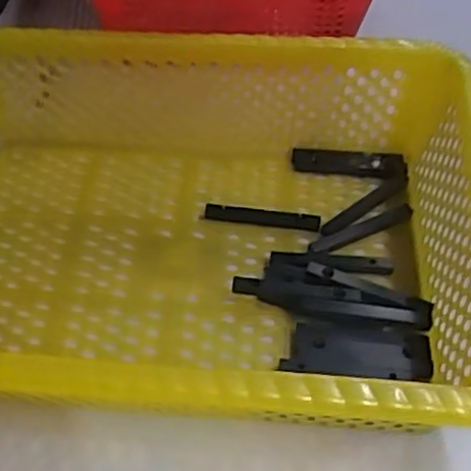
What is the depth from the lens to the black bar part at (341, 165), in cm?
49.4
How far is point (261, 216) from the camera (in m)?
0.47
